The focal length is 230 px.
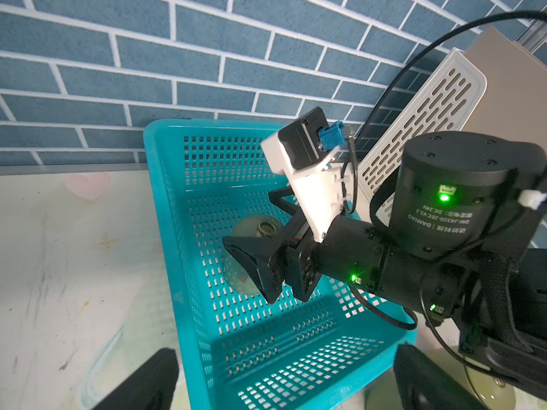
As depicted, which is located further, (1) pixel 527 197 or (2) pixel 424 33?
(2) pixel 424 33

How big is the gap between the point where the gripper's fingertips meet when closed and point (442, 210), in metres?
0.102

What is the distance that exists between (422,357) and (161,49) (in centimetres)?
37.1

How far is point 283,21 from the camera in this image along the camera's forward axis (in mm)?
317

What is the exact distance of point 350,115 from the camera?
0.501m

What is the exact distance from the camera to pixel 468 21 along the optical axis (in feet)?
1.341

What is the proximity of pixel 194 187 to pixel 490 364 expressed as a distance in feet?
1.281

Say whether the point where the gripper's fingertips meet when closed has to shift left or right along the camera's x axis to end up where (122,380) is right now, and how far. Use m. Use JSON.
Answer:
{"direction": "left", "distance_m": 0.168}

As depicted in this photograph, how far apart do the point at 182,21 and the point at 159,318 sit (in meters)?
0.333

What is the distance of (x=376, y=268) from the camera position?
0.159 metres

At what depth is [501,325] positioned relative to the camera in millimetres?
109

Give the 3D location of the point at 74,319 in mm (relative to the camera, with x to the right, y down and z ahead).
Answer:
(-225, 122, 265)

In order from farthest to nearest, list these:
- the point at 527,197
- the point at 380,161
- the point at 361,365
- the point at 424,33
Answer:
the point at 380,161
the point at 424,33
the point at 361,365
the point at 527,197

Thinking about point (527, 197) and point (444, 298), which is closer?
point (527, 197)

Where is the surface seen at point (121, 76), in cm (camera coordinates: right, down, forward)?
(-19.1, -15.1, 31.1)

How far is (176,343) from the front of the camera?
277 mm

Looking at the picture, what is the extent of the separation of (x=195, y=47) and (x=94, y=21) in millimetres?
100

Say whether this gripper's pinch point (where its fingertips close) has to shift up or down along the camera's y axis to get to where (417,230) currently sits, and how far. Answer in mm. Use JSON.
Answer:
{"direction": "up", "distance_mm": 42}

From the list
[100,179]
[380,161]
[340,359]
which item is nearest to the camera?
[340,359]

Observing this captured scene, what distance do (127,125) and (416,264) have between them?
41.0cm

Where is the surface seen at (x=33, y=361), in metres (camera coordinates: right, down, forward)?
(-0.244, 0.150, 0.237)

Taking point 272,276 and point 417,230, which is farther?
point 272,276

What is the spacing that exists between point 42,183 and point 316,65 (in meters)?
0.433

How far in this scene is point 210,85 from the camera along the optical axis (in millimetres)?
354

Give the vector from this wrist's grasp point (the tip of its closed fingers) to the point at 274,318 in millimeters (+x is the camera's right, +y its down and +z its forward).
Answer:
(-4, 98, 231)

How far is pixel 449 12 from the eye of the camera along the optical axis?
0.382 m

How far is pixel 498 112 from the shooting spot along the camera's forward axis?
12.88 inches
